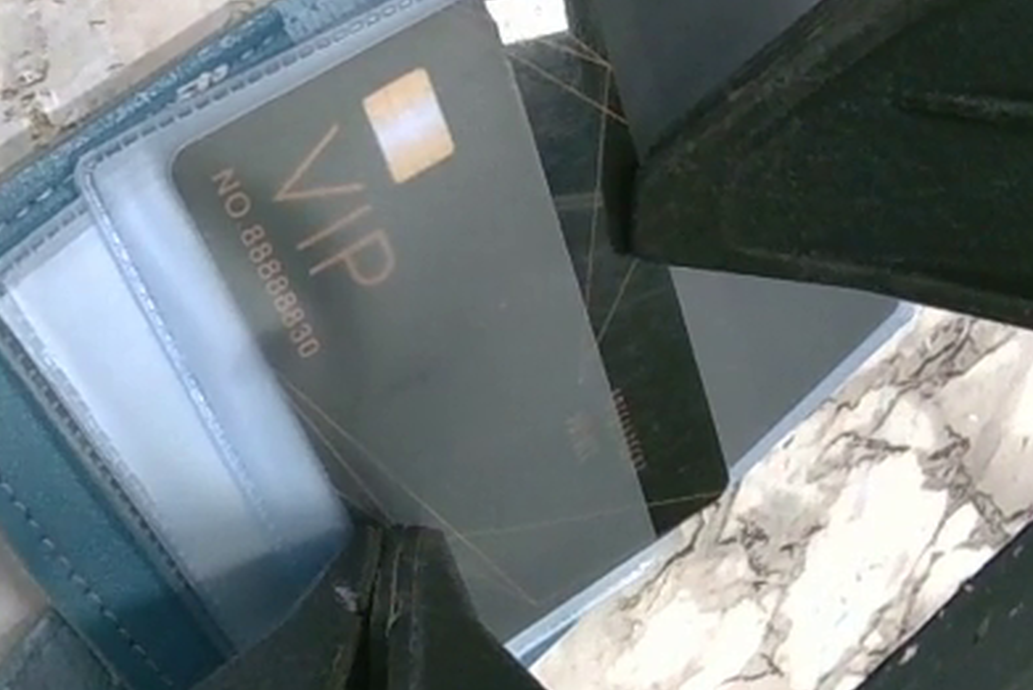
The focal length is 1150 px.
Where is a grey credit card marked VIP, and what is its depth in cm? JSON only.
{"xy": [363, 194], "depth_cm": 13.3}
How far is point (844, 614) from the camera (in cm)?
23.8
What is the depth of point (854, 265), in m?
0.136
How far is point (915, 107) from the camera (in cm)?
12.4
